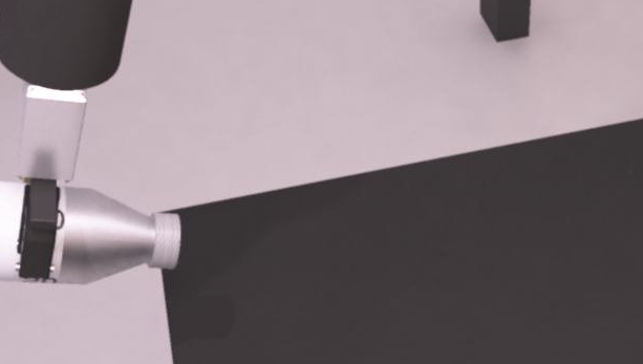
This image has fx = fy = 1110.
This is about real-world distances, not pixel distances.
Any idea how far pixel 569,18 is from pixel 186,12? Use a full sentence.
Answer:
The direct distance between pixel 569,18 and pixel 186,12 works out to 0.88 metres.
Which of these is closer to the viewer: pixel 155,258 or pixel 457,247? Use a full sentence.
Answer:
Comparing pixel 155,258 and pixel 457,247, the smaller distance from the camera belongs to pixel 155,258.
What's the straight distance from pixel 84,72 over to pixel 457,247? Use a full sentence.
Answer:
The distance separating pixel 84,72 and pixel 457,247 is roughly 0.37 metres.
I wonder if pixel 84,72 is further away from the camera than pixel 407,36. Yes or no?
Answer:
No.
